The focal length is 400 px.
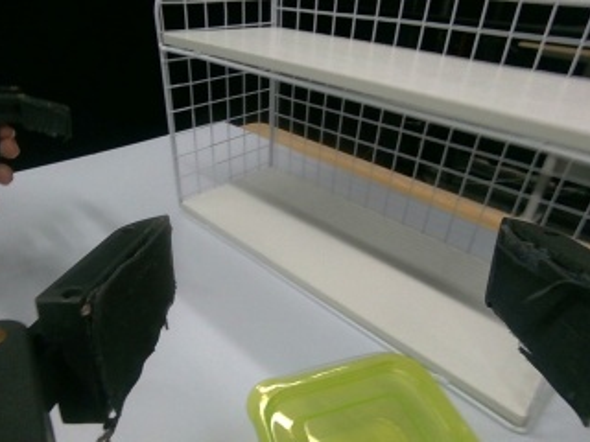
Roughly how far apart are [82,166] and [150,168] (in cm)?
9.8

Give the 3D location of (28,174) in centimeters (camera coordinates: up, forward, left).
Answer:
(6.5, 54.9, 37.1)

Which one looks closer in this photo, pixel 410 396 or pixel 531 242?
pixel 531 242

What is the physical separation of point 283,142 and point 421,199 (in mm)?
218

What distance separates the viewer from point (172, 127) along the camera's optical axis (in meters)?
0.433

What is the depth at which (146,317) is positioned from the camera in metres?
0.077

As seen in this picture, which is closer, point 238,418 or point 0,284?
point 238,418

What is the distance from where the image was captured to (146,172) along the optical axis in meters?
0.572

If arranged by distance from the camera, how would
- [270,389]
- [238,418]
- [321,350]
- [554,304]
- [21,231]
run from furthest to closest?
[21,231]
[321,350]
[238,418]
[270,389]
[554,304]

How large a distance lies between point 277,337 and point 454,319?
14.9cm

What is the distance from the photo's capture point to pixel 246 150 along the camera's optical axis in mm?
608

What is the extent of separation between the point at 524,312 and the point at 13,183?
2.018 ft

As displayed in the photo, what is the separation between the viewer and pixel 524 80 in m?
0.292

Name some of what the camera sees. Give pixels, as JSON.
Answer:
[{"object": "rack", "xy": [415, 129]}]

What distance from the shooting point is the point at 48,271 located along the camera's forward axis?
1.258 ft

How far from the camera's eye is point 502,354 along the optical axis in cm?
30.7

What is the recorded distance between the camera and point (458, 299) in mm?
358

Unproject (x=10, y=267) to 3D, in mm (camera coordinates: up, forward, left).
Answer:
(-46, 384, 277)
